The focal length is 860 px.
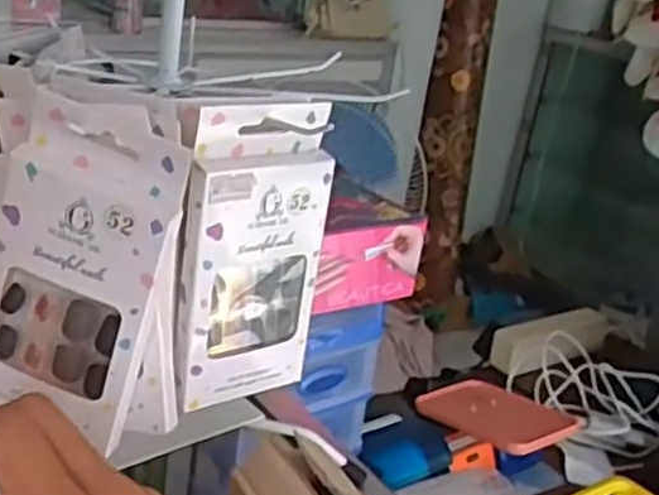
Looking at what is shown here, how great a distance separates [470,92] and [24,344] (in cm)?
231.4

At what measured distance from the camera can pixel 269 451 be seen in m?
0.41

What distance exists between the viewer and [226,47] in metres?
2.01

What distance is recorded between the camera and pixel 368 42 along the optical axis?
2147 mm

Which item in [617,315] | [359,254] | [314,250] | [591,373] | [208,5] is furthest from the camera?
[617,315]

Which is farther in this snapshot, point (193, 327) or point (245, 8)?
point (245, 8)

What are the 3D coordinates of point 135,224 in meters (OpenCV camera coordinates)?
(-0.073, -0.009, 0.321)

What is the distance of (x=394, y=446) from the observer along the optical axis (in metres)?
0.82

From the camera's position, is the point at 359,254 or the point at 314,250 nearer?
the point at 314,250

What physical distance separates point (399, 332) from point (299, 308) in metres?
1.98

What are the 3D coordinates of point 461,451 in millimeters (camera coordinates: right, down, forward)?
(135, 211, 900)

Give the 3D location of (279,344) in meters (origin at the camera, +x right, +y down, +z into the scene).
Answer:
(-0.025, 0.047, 0.419)

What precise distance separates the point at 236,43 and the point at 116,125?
1.76 metres

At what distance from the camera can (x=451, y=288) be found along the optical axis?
8.711 feet

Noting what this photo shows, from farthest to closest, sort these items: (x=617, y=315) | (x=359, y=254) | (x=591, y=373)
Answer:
(x=617, y=315)
(x=591, y=373)
(x=359, y=254)

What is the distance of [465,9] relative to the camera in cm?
247.1

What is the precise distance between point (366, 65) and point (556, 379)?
126.4cm

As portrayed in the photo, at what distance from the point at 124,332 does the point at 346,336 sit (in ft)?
1.22

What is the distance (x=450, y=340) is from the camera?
106.78 inches

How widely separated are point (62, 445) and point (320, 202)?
17.2 centimetres

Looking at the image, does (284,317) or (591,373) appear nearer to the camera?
(284,317)

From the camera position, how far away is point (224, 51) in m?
2.01

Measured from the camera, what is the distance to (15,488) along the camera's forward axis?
0.25 m
